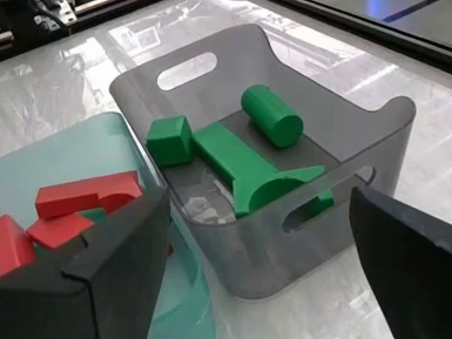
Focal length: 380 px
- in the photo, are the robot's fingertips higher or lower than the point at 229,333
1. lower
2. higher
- 2. higher
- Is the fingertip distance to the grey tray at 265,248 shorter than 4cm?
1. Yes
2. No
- 2. No
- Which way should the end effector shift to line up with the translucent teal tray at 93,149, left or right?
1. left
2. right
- 1. left
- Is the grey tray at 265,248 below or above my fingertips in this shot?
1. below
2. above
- 1. below
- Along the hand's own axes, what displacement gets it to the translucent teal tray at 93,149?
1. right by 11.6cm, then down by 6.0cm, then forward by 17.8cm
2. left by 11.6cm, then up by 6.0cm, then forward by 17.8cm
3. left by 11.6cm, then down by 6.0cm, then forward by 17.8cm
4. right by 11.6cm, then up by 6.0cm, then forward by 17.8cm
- 3. left by 11.6cm, then down by 6.0cm, then forward by 17.8cm
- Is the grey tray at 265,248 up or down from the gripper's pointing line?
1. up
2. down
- 2. down
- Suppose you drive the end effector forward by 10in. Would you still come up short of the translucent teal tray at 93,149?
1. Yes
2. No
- 2. No
